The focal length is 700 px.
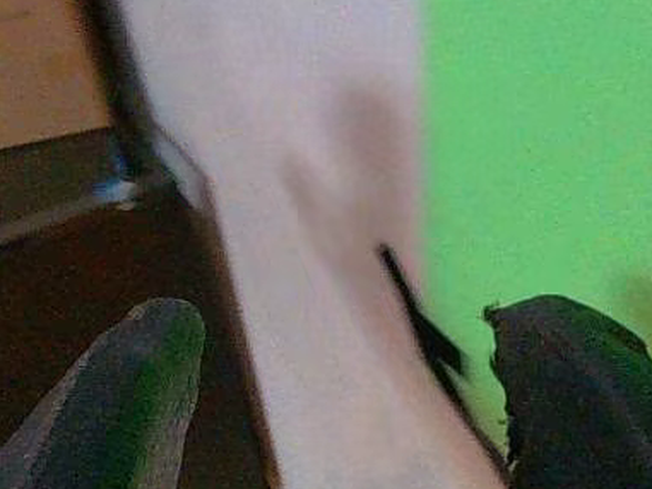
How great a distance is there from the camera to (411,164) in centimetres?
26.6

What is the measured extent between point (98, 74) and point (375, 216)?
0.428 metres

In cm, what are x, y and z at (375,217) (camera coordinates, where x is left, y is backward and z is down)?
(-2.2, -31.1, -1.2)

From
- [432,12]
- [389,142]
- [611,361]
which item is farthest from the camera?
[389,142]

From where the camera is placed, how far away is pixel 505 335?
9.9cm

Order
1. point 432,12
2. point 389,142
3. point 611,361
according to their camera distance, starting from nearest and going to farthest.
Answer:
1. point 611,361
2. point 432,12
3. point 389,142

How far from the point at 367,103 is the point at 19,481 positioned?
0.238 meters

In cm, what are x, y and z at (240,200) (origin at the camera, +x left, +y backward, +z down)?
(6.4, -51.8, -3.3)

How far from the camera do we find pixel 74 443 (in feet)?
0.209

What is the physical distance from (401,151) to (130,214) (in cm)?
34.4

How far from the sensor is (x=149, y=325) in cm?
8.7

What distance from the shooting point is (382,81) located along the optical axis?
0.263 meters

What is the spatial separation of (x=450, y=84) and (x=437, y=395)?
15.5cm

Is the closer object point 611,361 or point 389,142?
point 611,361

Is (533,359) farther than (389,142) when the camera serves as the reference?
No

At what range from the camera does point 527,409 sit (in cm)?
9.0

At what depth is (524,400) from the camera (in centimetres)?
9.1

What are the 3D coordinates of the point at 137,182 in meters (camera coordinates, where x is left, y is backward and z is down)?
(0.156, -0.567, -0.052)

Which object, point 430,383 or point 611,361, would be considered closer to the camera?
point 611,361

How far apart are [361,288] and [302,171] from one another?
7.2 centimetres

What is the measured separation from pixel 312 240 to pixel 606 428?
0.332 metres

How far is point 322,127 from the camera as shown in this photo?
0.328 meters

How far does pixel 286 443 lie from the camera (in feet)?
2.377
